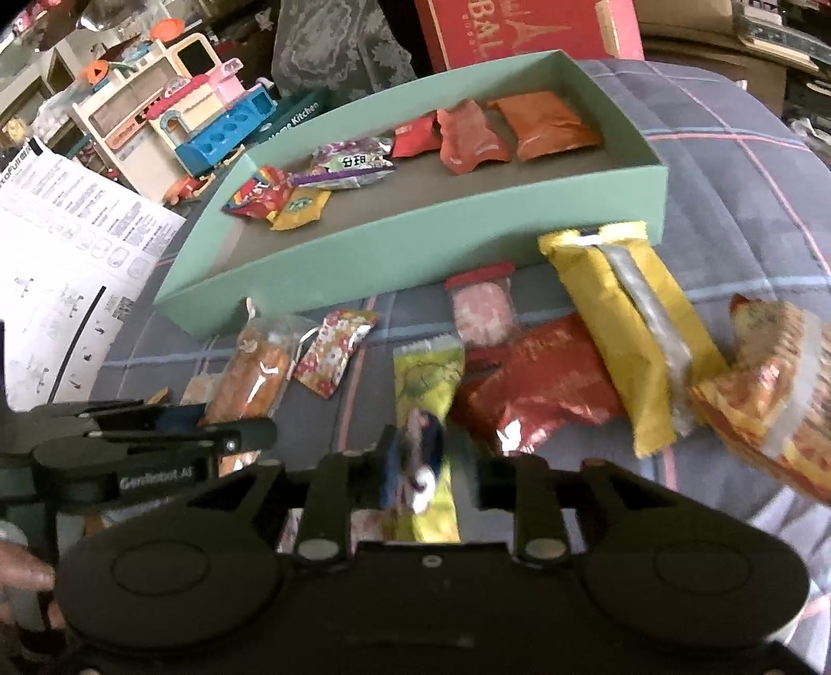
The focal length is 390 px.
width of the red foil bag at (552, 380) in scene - 4.3 centimetres
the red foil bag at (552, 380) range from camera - 15.8 centimetres
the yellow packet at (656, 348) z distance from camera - 13.9 centimetres
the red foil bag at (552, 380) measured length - 7.0 centimetres
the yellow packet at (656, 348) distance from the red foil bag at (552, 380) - 4.7 centimetres
